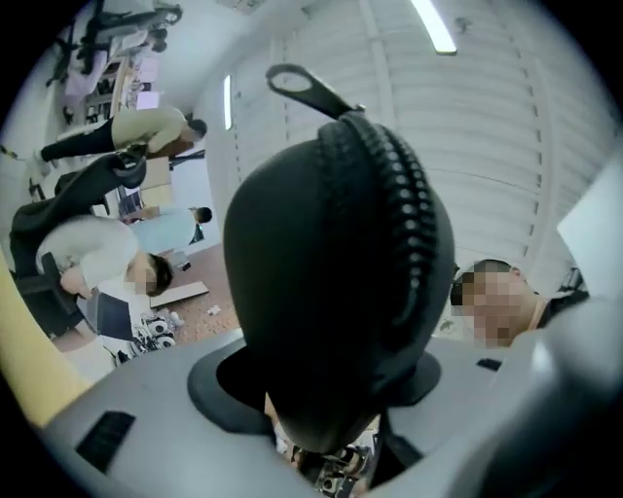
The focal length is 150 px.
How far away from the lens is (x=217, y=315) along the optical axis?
3.14m

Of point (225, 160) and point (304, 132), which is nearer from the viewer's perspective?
point (304, 132)

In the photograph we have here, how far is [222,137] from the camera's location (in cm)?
262.3

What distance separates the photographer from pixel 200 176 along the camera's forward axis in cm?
478.3

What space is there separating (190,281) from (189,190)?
3.69 meters

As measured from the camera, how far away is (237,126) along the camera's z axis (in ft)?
8.03

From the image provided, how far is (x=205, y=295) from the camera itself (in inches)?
147.81

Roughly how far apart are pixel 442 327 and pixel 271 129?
3859mm

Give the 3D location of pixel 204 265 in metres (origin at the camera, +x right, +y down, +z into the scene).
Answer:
(-4.718, 0.585, 5.397)

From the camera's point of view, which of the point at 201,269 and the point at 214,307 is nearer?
the point at 214,307

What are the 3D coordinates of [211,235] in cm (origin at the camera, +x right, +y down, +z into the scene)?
(-589.4, -88.3, 731.8)

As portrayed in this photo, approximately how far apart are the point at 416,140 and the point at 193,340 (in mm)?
5039

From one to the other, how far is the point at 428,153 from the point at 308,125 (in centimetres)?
158.6

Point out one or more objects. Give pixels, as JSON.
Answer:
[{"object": "chunky zipper", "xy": [408, 215]}]

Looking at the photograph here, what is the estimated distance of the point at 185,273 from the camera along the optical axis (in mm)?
4682

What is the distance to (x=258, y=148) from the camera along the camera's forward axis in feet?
7.69

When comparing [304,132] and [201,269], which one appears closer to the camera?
[304,132]

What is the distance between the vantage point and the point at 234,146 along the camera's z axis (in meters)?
2.67
